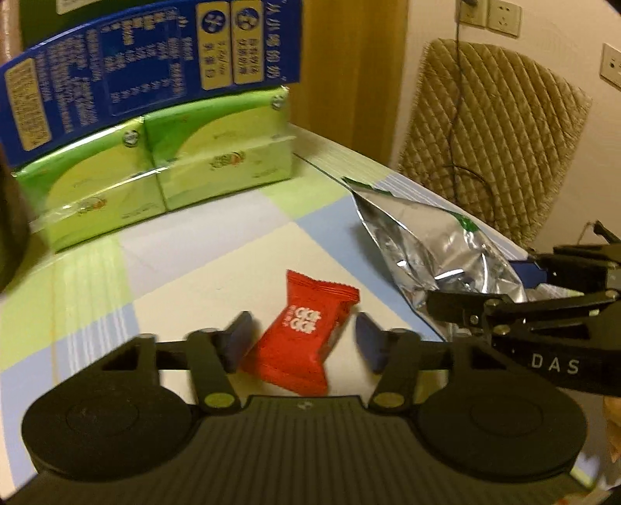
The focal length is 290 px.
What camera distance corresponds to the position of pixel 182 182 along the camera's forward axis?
23.6 cm

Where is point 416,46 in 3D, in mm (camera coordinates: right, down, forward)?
(296, -535, 596)

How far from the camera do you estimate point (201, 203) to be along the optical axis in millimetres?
263

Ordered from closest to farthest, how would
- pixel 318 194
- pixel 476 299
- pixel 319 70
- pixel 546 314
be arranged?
pixel 546 314, pixel 476 299, pixel 318 194, pixel 319 70

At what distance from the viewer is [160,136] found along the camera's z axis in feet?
0.67

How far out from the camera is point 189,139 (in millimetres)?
217

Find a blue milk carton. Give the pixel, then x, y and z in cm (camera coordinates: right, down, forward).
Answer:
(136,78), at (-12.9, -12.9, 16.6)

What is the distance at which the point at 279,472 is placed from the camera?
4.0 centimetres

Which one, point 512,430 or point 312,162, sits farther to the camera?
point 312,162

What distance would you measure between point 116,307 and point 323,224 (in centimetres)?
17.7

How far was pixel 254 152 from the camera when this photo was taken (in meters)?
0.25

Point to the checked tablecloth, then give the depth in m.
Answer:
[194, 256], 0.211 m

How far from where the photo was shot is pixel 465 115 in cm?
54.4

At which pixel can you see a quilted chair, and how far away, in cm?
(493, 128), 50.6 cm

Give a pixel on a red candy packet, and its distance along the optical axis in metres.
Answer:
(299, 334), 0.141 metres

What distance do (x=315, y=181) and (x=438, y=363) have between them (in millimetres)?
239

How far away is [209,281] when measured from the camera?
0.638ft

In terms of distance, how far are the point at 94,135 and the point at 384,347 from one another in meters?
0.24

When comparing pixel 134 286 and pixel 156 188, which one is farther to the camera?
pixel 156 188

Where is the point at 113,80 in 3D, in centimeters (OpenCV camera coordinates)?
(-14.6, -12.6, 15.7)

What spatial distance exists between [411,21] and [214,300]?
2.682ft
